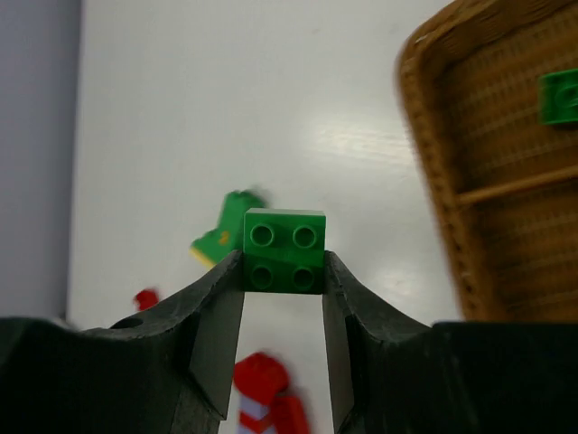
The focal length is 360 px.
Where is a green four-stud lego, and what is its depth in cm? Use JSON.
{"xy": [284, 250], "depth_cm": 13.5}
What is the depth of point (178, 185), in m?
0.52
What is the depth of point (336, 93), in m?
0.35
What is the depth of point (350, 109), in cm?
34.3
